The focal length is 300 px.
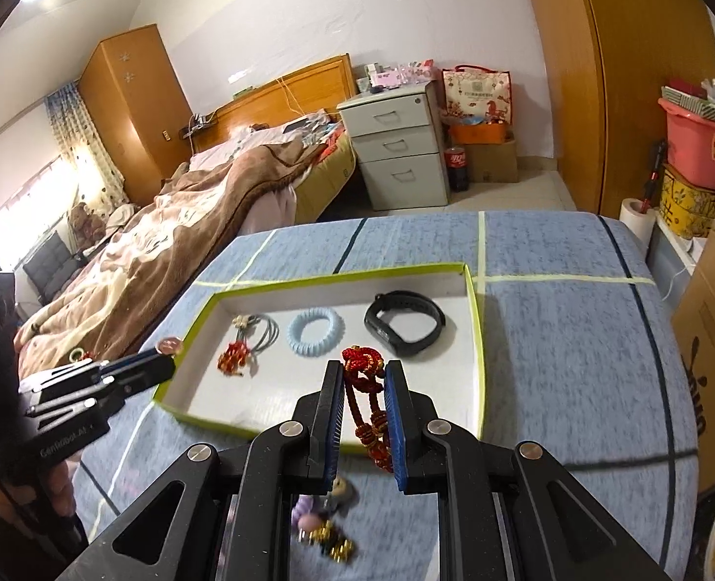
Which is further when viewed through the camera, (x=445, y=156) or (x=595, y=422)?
(x=445, y=156)

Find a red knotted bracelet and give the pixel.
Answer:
[364,387]

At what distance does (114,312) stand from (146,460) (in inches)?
21.55

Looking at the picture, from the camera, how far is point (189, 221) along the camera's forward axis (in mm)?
967

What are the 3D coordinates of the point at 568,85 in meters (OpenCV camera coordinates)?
(0.816, -0.803, 0.742)

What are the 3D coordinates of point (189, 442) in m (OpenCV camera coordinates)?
(-0.154, 0.137, 0.218)

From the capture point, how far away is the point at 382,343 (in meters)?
0.236

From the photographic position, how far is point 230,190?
0.815 m

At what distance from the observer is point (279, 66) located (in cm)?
149.2

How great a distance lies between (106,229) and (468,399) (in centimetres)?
281.4

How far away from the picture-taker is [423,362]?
0.716 feet

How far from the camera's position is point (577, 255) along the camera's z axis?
0.788 feet

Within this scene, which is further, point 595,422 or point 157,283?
point 157,283

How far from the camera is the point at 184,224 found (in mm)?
972

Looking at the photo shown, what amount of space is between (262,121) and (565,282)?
6.637ft

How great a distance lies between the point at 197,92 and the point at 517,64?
2263 millimetres

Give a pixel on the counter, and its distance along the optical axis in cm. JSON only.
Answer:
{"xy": [559, 358], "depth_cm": 18.0}

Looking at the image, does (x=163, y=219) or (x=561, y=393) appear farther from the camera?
(x=163, y=219)

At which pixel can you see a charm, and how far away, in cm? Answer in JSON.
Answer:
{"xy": [325, 529], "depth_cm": 13.7}

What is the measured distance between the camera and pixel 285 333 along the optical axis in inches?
11.19
